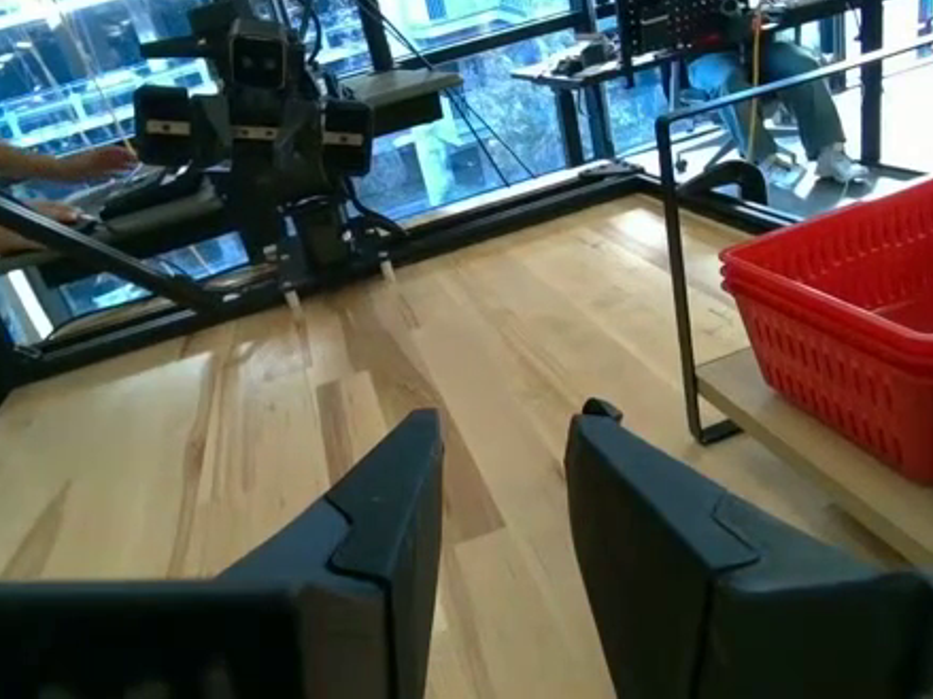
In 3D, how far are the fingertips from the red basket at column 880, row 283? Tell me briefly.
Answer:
Estimated at 30.7 cm.
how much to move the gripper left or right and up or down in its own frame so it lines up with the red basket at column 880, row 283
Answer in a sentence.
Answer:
It's 20.4 cm right and 4.6 cm down in the gripper's frame.
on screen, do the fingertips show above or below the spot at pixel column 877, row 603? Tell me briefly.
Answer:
In the image, the fingertips are above the spot at pixel column 877, row 603.
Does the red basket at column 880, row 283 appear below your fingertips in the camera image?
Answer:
No.
